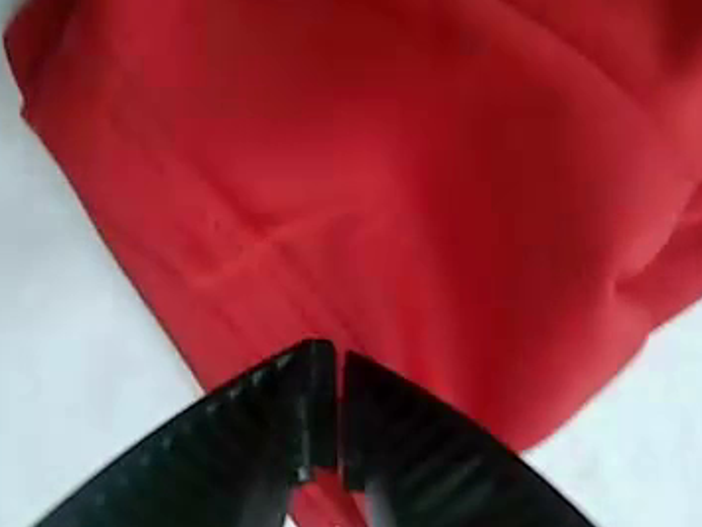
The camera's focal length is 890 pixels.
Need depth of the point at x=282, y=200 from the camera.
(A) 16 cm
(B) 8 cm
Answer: A
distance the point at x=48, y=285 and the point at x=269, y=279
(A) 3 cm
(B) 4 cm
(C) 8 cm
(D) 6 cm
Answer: B
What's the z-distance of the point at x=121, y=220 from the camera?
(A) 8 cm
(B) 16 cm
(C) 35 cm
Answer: B
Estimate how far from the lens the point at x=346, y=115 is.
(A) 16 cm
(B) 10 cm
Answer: A
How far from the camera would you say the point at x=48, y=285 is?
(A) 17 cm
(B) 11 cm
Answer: A
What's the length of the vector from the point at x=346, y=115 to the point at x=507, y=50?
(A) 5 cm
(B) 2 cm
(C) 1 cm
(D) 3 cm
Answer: D
